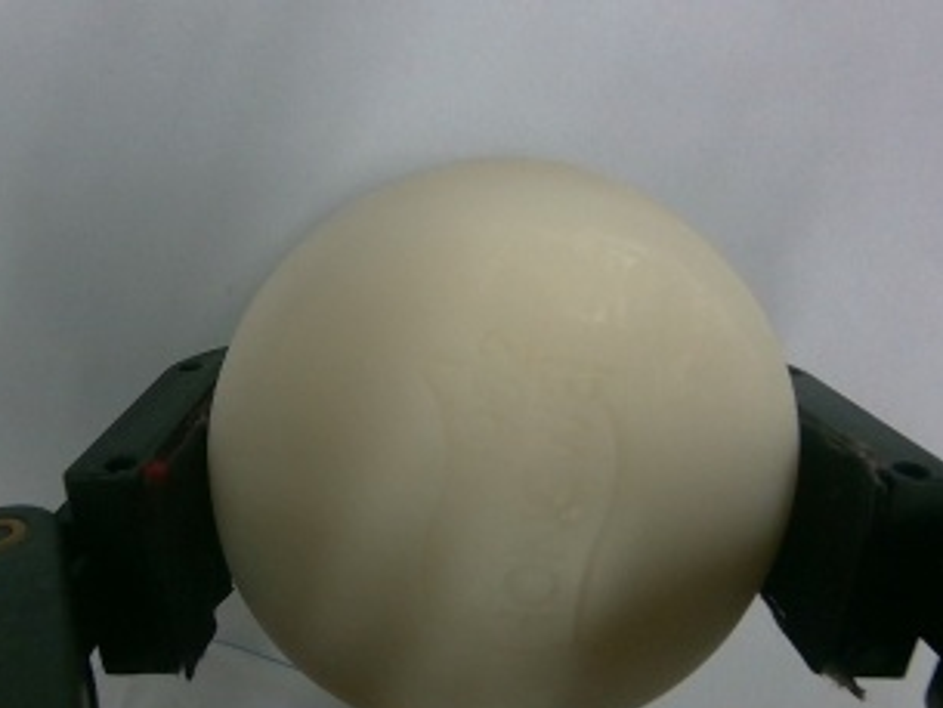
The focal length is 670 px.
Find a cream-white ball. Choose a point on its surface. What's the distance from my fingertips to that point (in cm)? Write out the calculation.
Where the fingertips would meet: pixel (474, 415), depth ≈ 11.4 cm
Cream-white ball: pixel (505, 446), depth ≈ 6.9 cm
Ahead = object depth − fingertip depth = 6.9 − 11.4 = -4.5 cm
Right of the fingertips ≈ -0.1 cm
Down from the fingertips ≈ 0.0 cm
Total distance = √(ahead² + right² + down²) = √((-4.5)² + (-0.1)² + 0.0²) = 4.5 cm
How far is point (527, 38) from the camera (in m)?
0.095
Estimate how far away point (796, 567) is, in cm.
7.9
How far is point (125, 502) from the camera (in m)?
0.069
